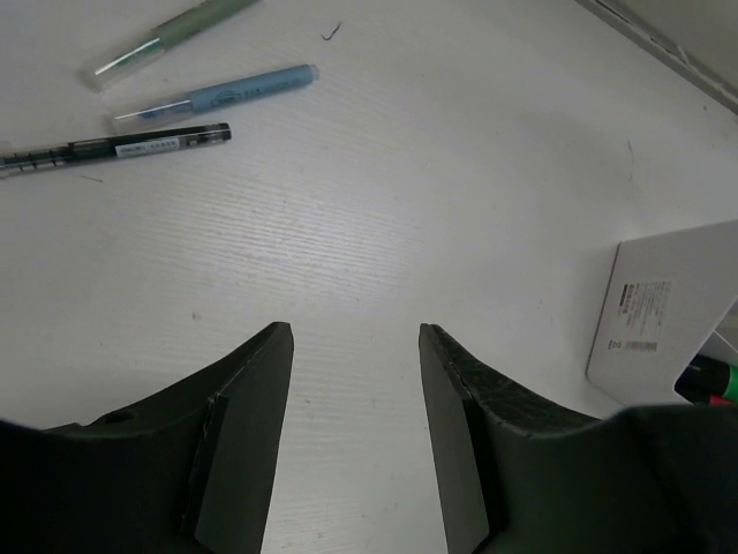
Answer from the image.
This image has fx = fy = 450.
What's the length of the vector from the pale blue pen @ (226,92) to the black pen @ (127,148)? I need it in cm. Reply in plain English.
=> Around 6.1 cm, point to point.
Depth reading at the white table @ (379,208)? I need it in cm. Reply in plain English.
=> The depth is 29.4 cm.
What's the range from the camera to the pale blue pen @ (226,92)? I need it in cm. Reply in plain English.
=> The pale blue pen @ (226,92) sits about 24.3 cm away.
